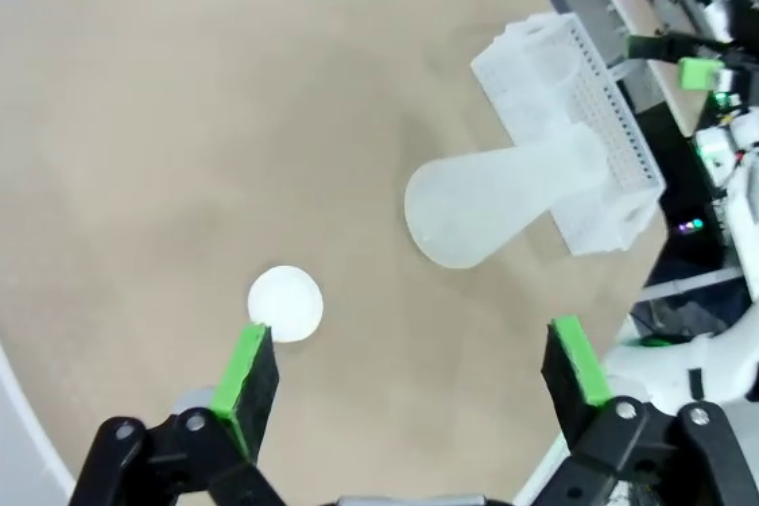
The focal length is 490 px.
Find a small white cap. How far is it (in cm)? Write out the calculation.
Position in the image: (286, 302)
Edges: (259, 276), (313, 330)
Apparent span = sqrt((313 - 259)**2 + (330 - 276)**2) = 76 px
True span ~ 5.3 cm
Depth = focal length * true span / apparent span = 490 * 5.3 / 76 = 34.2 cm
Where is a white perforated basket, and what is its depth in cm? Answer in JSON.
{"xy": [556, 88], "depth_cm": 53.2}
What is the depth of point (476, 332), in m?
0.43
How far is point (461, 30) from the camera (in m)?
0.58
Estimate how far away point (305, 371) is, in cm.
32.3
